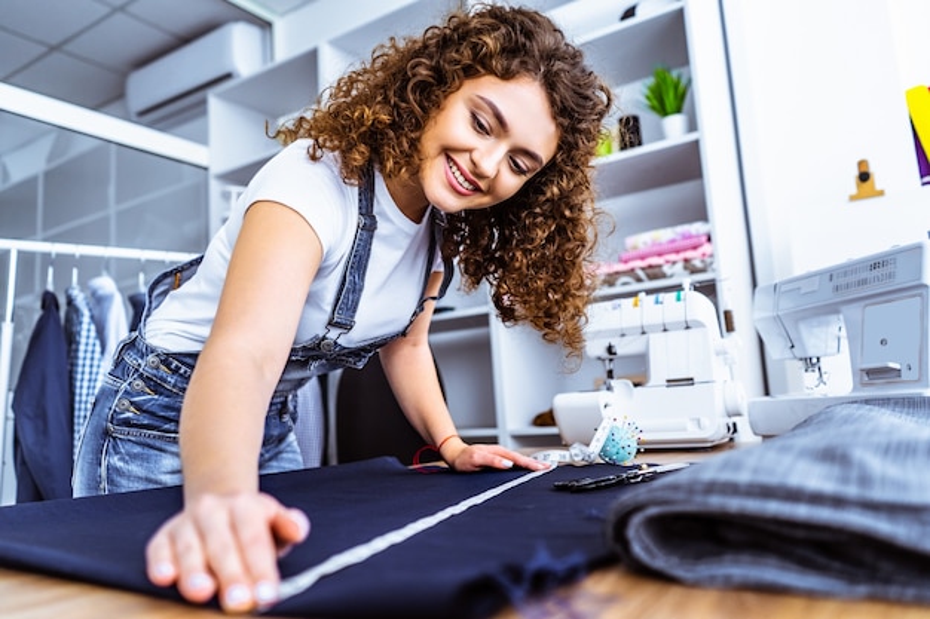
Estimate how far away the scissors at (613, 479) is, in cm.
90.9
